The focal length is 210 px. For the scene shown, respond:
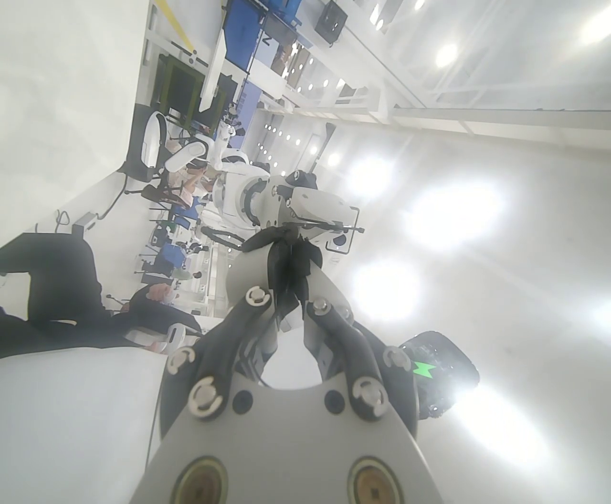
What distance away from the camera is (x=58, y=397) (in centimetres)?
28.7

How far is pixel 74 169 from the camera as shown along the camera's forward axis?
1.146 ft

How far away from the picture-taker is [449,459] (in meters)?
2.015

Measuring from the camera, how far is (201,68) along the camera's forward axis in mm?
2280

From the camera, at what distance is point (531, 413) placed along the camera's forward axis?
5.478 feet

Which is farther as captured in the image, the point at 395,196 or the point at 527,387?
the point at 395,196

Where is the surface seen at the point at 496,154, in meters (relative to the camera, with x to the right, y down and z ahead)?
(2.344, -1.108, 2.460)

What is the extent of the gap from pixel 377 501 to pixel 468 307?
290.1cm

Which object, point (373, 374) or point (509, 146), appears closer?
point (373, 374)

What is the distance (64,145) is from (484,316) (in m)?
2.980

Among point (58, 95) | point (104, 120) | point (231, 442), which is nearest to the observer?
point (231, 442)

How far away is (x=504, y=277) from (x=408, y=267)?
0.986m

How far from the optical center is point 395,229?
3295 millimetres

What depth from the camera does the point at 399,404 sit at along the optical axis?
0.222 ft

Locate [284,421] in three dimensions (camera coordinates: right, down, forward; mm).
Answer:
(-3, 49, 60)

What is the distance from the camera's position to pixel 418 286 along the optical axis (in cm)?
272.6

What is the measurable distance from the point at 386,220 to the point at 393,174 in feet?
2.826

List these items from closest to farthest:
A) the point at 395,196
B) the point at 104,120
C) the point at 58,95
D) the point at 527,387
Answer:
1. the point at 58,95
2. the point at 104,120
3. the point at 527,387
4. the point at 395,196

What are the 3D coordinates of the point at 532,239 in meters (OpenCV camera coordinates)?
(2.215, -0.097, 1.976)

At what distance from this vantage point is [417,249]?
288.8cm

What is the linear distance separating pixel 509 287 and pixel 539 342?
1.601 ft

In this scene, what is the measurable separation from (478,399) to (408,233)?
195.2 cm

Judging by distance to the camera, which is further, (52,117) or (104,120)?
(104,120)
